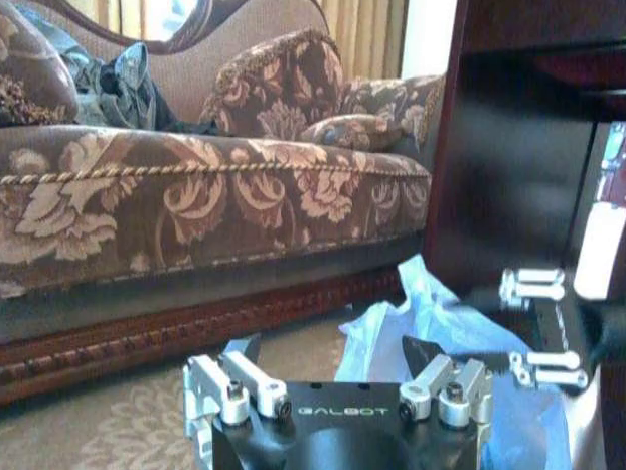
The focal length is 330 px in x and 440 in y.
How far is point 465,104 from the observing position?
718 mm

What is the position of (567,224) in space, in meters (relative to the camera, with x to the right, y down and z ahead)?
(0.985, -0.029, 1.254)

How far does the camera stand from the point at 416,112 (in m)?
1.326

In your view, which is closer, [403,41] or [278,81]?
[278,81]

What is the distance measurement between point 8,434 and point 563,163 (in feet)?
5.281

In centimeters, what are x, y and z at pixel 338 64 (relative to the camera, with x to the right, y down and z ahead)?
(13.3, -66.5, 170.9)

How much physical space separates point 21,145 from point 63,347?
0.979 ft

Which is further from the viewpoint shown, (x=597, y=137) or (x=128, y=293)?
(x=597, y=137)

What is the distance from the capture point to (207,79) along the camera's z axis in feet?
4.954

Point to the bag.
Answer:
(432, 335)

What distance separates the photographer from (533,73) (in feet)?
2.873

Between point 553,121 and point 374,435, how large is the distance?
1188 millimetres

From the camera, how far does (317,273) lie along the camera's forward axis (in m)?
1.028

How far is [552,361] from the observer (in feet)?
1.042

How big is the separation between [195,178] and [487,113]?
2.239 ft

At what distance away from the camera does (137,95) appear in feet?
3.468

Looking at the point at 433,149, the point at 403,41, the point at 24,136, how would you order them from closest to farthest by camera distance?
the point at 24,136, the point at 433,149, the point at 403,41

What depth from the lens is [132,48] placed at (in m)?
1.060
